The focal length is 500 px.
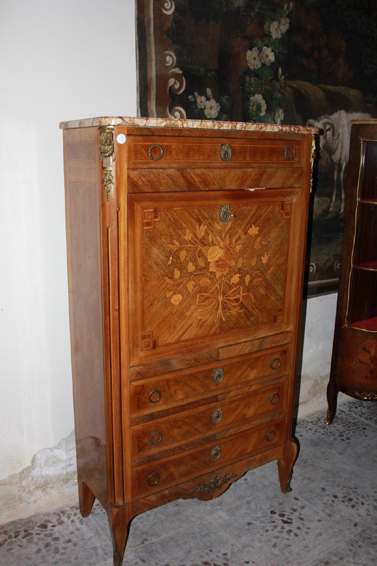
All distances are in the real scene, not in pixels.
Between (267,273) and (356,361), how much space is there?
48.4 inches

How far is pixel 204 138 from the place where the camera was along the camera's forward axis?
5.74ft

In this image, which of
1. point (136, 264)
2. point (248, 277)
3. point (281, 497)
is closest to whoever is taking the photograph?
point (136, 264)

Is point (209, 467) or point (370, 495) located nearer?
point (209, 467)

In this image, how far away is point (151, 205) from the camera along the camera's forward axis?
1.70 m

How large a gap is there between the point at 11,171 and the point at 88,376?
34.8 inches

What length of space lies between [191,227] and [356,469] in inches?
69.5

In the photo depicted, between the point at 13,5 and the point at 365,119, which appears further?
the point at 365,119

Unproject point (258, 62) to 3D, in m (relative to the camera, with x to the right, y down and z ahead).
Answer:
(0.36, -1.15, 2.58)

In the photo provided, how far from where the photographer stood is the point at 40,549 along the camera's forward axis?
2.11 meters

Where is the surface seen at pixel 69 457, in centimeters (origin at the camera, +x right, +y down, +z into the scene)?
(-58, 85, 241)

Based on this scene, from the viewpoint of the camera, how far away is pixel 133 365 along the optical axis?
5.89 feet

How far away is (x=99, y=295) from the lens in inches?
69.5

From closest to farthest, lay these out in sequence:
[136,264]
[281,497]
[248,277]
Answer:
[136,264]
[248,277]
[281,497]

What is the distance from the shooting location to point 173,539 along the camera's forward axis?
219 cm

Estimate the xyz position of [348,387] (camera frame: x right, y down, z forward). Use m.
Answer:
(0.99, 0.64, 3.06)

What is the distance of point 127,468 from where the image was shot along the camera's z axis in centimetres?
187

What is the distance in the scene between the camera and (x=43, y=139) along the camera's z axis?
6.70 feet

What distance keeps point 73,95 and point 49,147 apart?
241mm

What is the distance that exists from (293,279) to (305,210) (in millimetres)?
305

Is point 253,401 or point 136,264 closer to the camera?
point 136,264

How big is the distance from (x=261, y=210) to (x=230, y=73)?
2.90ft

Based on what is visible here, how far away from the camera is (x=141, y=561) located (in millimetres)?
2070
